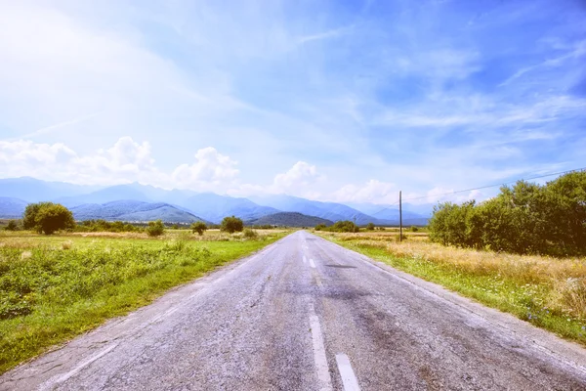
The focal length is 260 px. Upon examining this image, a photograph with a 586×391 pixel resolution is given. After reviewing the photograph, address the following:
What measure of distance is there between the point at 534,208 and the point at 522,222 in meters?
3.01

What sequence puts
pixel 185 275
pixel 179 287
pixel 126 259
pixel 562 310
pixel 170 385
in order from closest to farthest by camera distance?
pixel 170 385
pixel 562 310
pixel 179 287
pixel 185 275
pixel 126 259

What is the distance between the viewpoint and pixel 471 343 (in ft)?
15.3

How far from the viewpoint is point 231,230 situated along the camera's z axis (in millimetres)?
73625

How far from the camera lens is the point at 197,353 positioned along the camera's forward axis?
13.9 feet

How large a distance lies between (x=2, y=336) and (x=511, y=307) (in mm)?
11253

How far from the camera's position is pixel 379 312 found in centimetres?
624

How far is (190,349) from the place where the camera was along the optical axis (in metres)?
4.39

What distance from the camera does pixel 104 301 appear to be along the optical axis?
742 cm

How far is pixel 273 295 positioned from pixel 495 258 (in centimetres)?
1298

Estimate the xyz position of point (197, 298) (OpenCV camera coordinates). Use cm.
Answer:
(-278, 301, 770)

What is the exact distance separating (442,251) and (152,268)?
17.9 m

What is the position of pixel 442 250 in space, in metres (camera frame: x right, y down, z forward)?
(10.93, 4.02, 19.23)

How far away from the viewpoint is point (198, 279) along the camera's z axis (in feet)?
36.0

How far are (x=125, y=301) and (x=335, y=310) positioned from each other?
19.3ft

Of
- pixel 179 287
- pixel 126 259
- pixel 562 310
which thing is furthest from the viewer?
pixel 126 259

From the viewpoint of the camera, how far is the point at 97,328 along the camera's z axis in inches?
223

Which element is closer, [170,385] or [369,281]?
[170,385]

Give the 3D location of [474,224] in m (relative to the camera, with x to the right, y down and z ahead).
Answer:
(19.73, 3.14, 28.73)

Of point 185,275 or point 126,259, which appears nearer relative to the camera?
point 185,275

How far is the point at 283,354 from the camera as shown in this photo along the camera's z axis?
4133 millimetres

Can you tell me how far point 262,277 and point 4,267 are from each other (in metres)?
9.74

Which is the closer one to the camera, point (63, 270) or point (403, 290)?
point (403, 290)
